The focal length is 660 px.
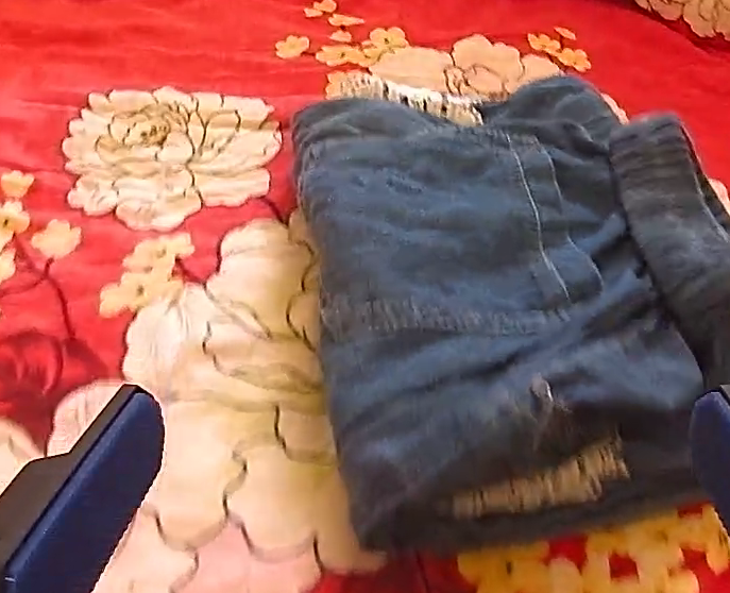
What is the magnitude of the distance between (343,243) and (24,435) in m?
0.125

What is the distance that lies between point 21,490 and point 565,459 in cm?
14.6

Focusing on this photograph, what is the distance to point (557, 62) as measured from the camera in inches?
16.05

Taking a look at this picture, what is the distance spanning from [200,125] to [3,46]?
16.2 centimetres

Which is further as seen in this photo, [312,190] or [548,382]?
[312,190]

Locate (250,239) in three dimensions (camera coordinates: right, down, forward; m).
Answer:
(-0.048, -0.023, 0.269)

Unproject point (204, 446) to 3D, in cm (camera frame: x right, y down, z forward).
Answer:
(-5.1, 4.8, 20.0)

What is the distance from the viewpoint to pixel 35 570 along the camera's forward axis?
2.85 inches

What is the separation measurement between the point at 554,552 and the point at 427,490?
58 mm

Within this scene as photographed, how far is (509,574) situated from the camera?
17.7cm

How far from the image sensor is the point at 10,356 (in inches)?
8.48

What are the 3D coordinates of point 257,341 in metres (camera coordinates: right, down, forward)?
(-0.038, 0.016, 0.232)

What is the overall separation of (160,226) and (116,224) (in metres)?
0.020

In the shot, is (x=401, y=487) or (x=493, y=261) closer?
(x=401, y=487)

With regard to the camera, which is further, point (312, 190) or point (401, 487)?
point (312, 190)

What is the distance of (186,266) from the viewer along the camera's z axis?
254mm

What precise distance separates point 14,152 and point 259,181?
0.414ft

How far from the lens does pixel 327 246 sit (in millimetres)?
215

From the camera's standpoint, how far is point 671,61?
43.4cm

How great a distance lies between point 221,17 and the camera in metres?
0.401

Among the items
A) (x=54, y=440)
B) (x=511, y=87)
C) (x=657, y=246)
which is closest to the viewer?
(x=54, y=440)

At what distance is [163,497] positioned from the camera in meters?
0.185

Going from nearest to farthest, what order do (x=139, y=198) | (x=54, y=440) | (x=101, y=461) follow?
(x=101, y=461) → (x=54, y=440) → (x=139, y=198)
